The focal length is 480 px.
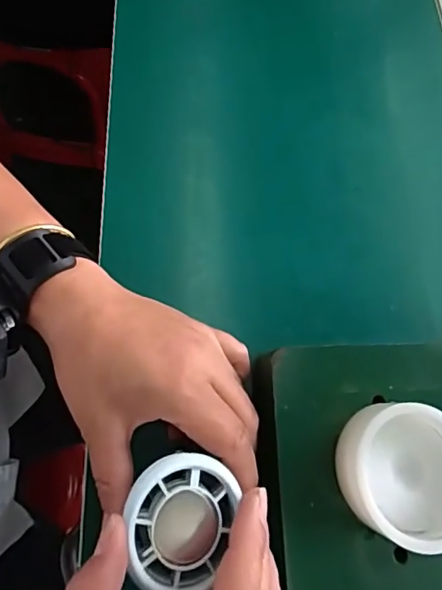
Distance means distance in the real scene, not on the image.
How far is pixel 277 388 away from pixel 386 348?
68 mm

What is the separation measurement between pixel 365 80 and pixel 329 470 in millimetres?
329

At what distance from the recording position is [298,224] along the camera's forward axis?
0.341 meters

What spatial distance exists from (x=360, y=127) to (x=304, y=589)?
31.9 cm

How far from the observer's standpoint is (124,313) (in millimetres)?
261

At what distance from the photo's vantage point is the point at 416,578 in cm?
26.1

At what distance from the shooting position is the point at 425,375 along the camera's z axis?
27.8cm

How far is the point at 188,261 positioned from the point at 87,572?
0.176 meters

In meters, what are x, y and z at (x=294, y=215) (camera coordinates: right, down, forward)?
(0.054, -0.061, 0.343)

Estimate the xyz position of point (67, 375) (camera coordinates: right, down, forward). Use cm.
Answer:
(-7.8, 3.8, 25.7)

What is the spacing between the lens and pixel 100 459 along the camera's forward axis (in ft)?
0.837

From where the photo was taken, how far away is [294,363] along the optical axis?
27.4 cm

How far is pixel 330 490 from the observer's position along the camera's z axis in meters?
0.266

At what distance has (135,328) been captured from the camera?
25.5cm

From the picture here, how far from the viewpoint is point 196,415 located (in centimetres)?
24.2

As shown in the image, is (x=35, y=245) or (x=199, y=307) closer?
(x=35, y=245)

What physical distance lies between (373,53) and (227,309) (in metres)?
0.288

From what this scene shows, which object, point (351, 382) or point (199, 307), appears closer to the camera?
point (351, 382)

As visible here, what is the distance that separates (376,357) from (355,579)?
0.340ft

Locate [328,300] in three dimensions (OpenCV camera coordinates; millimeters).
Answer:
(73, 0, 328)
